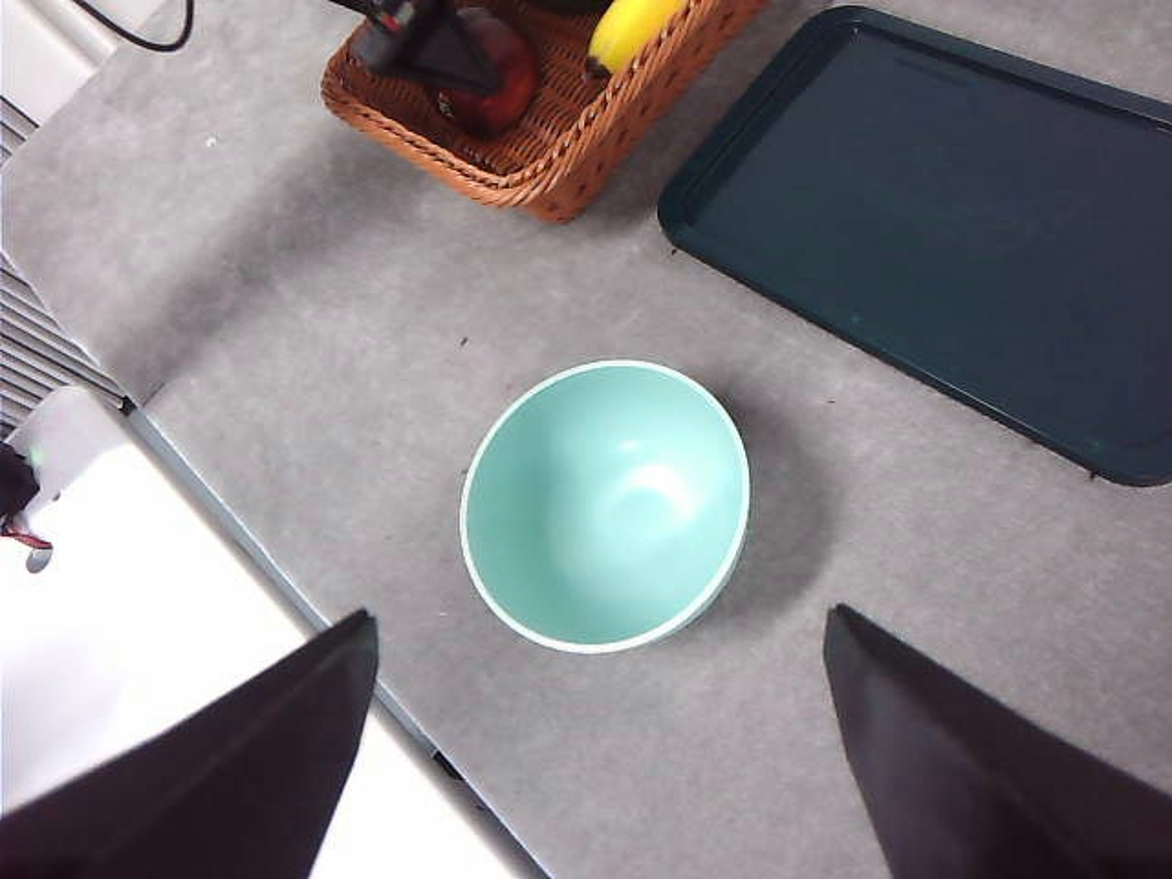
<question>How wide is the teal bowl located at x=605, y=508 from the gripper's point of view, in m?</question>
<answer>That'd be about 0.124 m.</answer>
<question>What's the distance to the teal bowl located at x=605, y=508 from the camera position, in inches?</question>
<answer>Its depth is about 15.0 in.</answer>
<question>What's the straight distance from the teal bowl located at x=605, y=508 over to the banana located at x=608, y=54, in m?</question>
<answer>Roughly 0.236 m.</answer>
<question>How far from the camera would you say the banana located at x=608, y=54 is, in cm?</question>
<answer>Around 42.8 cm.</answer>
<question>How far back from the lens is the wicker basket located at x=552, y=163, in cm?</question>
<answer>The camera is 39.4 cm from the wicker basket located at x=552, y=163.</answer>
